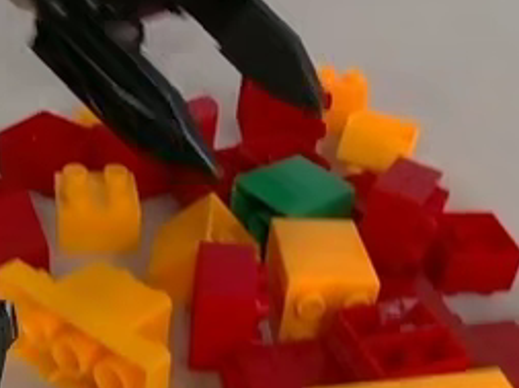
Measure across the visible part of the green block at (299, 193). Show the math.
True size ≈ 4.5 cm
Endpoints: (234, 215), (343, 179)
Apparent size = sqrt((343 - 234)^2 + (215 - 179)^2) = 115 px
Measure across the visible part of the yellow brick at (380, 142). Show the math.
True size ≈ 3.1 cm
Endpoints: (343, 134), (413, 150)
Apparent size = sqrt((413 - 343)^2 + (150 - 134)^2) = 72 px
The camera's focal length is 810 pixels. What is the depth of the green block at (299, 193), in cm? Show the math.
Distance = focal length * true size / apparent size = 810 * 4.5 / 115 = 31.7 cm
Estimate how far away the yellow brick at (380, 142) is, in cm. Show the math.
Distance = focal length * true size / apparent size = 810 * 3.1 / 72 = 34.9 cm
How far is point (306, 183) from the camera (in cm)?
30.7
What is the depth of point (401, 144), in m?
0.350
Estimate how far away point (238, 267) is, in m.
0.257
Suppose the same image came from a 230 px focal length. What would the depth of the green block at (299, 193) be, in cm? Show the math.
Distance = focal length * true size / apparent size = 230 * 4.5 / 115 = 9.0 cm
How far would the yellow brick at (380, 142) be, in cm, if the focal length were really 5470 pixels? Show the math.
Distance = focal length * true size / apparent size = 5470 * 3.1 / 72 = 235.5 cm
